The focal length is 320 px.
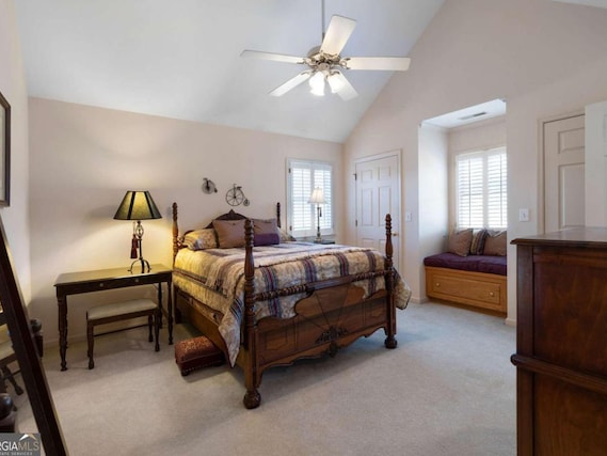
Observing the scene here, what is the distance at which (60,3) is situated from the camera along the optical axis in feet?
8.70

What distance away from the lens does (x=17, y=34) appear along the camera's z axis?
276 cm

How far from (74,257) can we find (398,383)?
132 inches

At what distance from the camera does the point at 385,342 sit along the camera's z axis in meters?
3.01

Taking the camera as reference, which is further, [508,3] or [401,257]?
[401,257]

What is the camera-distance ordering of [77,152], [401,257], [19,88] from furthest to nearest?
[401,257]
[77,152]
[19,88]

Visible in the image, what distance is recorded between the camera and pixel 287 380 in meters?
2.44

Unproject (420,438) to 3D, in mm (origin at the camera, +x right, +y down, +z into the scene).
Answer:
(660, 1179, 1772)

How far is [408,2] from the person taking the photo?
3665 mm

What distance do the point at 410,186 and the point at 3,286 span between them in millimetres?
4210

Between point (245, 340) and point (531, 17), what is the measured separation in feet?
13.2

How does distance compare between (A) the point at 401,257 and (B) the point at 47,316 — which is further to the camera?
(A) the point at 401,257

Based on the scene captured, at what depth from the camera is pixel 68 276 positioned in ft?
10.3

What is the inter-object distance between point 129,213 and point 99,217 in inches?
19.9

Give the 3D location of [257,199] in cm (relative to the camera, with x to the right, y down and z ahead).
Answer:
(-65, -41, 457)

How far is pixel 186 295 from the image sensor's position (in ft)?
11.1

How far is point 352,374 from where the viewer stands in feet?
8.21

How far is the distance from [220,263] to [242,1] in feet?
8.01

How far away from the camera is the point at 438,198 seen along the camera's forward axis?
15.0 feet

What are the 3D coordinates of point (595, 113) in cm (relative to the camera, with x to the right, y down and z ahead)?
(246, -96, 261)

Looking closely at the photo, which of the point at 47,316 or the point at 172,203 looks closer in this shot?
the point at 47,316

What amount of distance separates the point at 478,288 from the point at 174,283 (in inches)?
144

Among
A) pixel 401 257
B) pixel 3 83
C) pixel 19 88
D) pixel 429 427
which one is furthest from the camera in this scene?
pixel 401 257
